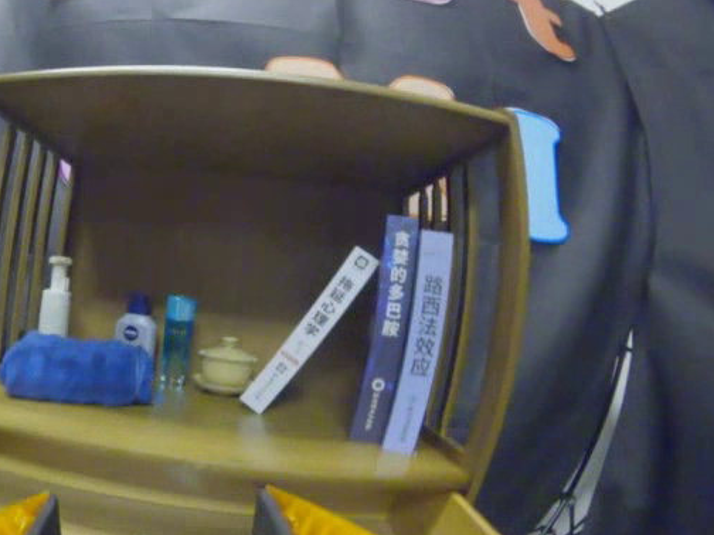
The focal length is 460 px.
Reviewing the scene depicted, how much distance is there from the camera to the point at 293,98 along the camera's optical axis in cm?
44.4

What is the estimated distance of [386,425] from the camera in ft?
1.552

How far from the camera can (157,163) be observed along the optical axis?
0.657 meters

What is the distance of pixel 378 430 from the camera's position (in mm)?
473

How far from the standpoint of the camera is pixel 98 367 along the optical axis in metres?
0.421

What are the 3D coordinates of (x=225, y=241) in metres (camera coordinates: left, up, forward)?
(0.204, 0.049, 0.712)

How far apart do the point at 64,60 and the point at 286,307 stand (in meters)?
0.721

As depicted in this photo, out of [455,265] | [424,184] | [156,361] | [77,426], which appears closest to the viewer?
[77,426]

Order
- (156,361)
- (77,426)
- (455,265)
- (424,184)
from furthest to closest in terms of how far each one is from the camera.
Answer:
(424,184), (156,361), (455,265), (77,426)

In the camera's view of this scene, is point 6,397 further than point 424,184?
No

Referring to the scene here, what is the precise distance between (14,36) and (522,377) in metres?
1.311

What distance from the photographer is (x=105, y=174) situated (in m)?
0.677

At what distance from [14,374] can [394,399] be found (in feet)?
1.305

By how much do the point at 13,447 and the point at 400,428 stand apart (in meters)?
0.430

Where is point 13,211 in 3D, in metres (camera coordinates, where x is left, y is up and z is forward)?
(0.410, 0.094, 0.454)

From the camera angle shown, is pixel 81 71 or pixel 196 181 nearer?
pixel 81 71

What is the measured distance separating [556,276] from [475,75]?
1.695 feet

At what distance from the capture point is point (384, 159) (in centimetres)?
61.1

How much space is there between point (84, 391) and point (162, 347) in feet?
0.780

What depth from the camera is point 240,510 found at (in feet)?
1.425

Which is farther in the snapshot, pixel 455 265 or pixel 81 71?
pixel 455 265

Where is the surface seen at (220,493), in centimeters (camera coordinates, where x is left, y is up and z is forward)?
(13.0, -28.0, 43.1)

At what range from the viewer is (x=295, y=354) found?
0.533m
